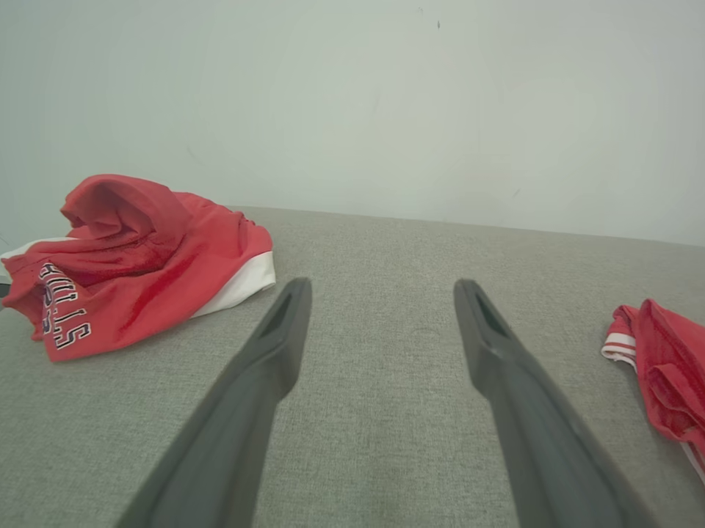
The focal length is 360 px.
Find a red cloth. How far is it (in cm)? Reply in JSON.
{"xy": [106, 287], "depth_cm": 24.3}
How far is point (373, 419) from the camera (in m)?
0.215
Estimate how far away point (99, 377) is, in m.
0.232
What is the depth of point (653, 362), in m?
0.238
